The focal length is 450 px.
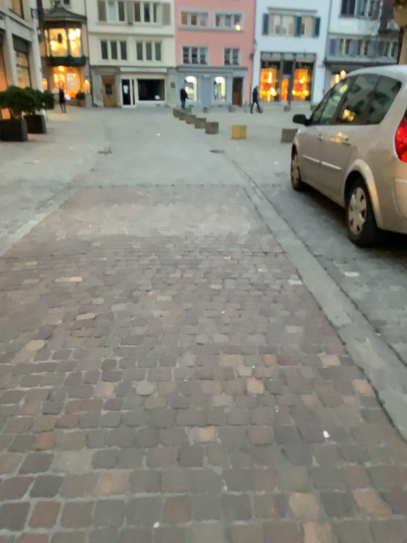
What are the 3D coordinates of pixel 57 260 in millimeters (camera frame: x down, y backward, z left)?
(-40, -3820, 1247)

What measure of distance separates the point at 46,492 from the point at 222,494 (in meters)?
0.62

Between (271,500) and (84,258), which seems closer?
(271,500)

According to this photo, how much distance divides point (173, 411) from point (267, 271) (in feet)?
5.93

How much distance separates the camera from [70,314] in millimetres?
2869

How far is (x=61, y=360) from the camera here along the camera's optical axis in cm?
235

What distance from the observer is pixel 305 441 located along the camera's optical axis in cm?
181

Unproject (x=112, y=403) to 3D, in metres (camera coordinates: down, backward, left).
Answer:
(0.62, -2.01, 0.41)

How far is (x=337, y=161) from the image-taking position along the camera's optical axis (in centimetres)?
449

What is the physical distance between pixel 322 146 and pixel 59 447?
4.04 m

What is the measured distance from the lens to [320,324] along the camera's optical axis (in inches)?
109

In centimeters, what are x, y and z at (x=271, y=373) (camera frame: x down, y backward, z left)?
(54, -225, -35)

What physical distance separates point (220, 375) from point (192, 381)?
149mm

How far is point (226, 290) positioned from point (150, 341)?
858 mm

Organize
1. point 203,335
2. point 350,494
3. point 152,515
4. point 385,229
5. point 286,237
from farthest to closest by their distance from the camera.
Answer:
point 286,237 > point 385,229 > point 203,335 > point 350,494 > point 152,515

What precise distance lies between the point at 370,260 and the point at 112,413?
267 cm

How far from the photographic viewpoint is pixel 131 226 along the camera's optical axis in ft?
15.3

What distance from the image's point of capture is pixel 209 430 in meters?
1.85

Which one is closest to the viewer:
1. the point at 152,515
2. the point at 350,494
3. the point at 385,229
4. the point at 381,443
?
the point at 152,515

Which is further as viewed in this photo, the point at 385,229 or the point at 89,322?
the point at 385,229

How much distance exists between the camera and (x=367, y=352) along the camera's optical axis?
248 centimetres

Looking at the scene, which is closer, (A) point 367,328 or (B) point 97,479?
(B) point 97,479

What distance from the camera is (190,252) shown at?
394 centimetres
